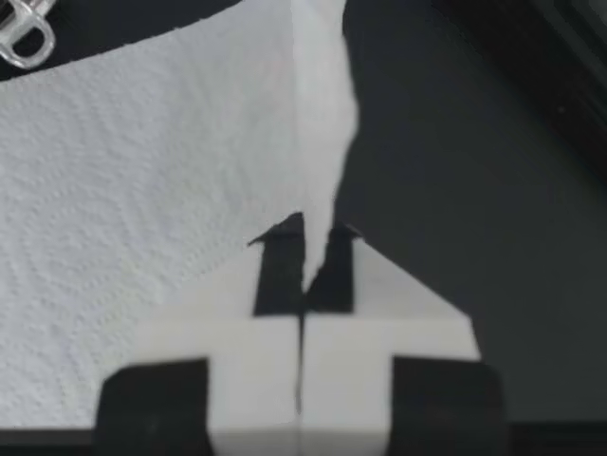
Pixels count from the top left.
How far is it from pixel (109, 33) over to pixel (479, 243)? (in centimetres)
15.7 centimetres
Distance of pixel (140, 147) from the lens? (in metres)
0.200 metres
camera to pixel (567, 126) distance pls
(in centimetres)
25.1 centimetres
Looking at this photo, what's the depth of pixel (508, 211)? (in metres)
0.246 metres
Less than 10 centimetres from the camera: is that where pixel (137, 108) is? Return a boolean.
false
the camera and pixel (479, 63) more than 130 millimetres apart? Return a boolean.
true
